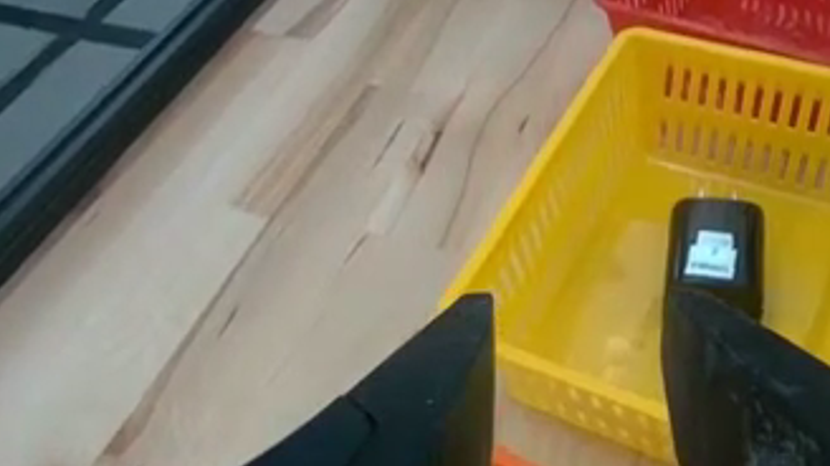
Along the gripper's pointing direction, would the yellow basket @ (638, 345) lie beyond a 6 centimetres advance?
Yes.

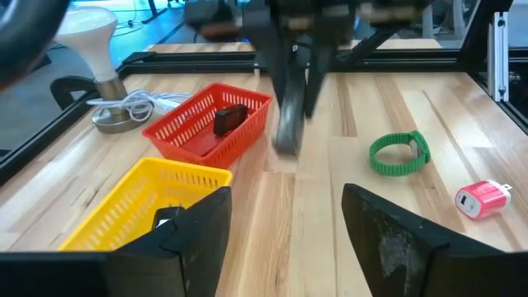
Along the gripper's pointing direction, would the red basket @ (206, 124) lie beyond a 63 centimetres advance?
No.

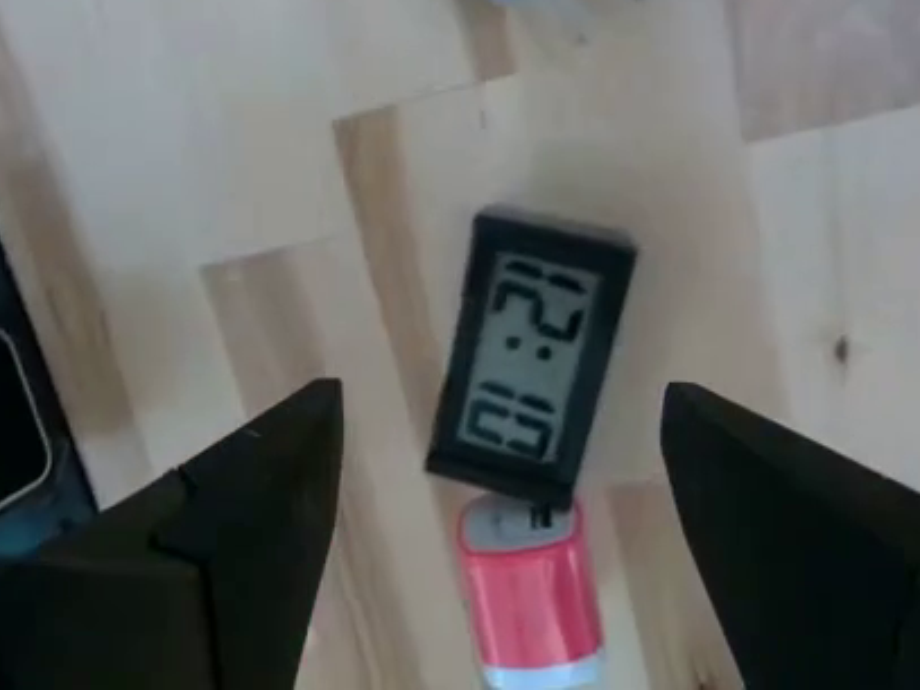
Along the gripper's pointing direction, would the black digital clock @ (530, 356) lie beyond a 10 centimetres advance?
No.

